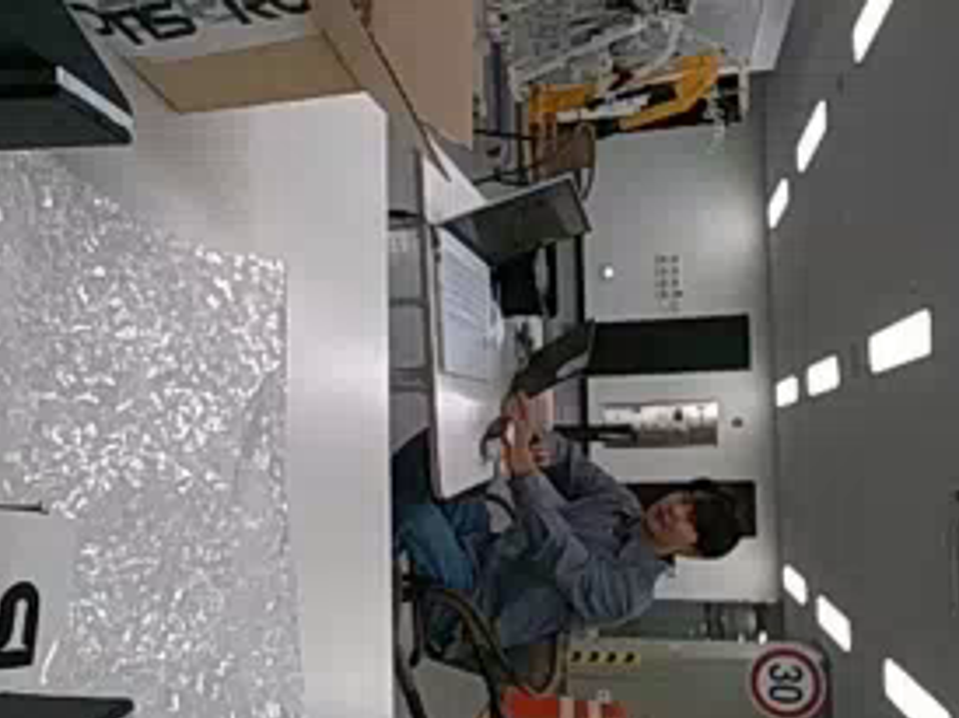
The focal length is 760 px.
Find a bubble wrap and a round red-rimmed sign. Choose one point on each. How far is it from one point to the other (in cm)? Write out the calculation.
Bubble wrap: at (75, 366), depth ≈ 24.7 cm
Round red-rimmed sign: at (789, 677), depth ≈ 456.5 cm
Offset across the image ≈ 247.3 cm
Depth offset = 456.5 - 24.7 = 431.8 cm
Total distance = sqrt(offset across the image^2 + depth offset^2) = sqrt(247.3^2 + 431.8^2) = 497.6 cm
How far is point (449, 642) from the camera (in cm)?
201.6
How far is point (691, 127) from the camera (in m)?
10.003
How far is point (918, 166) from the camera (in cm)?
474.8
